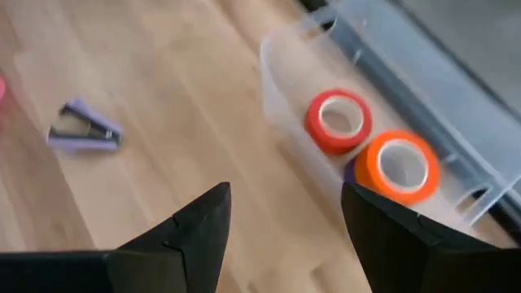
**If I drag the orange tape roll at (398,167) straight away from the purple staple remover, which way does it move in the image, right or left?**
right

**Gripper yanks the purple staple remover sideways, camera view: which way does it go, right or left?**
right

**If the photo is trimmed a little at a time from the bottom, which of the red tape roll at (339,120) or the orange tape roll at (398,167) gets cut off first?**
the orange tape roll

